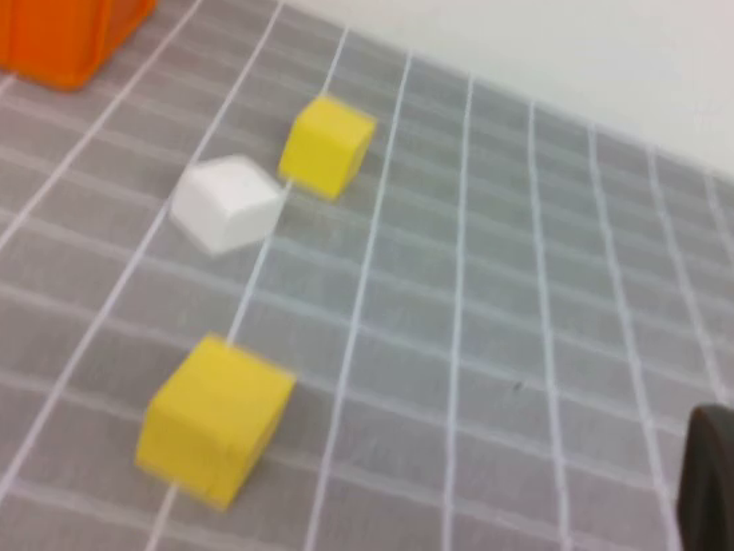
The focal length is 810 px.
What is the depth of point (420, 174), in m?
0.493
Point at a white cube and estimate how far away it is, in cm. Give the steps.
Pixel: (227, 203)
Edges: (190, 166), (263, 239)
Size in the image = sqrt((263 - 190)^2 + (239 - 166)^2) = 103 px
Real size ≈ 4.7 cm
Distance from the camera = focal length * real size / size in the image = 810 * 4.7 / 103 = 37.0 cm
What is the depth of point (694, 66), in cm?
60.6
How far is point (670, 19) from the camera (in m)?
0.587
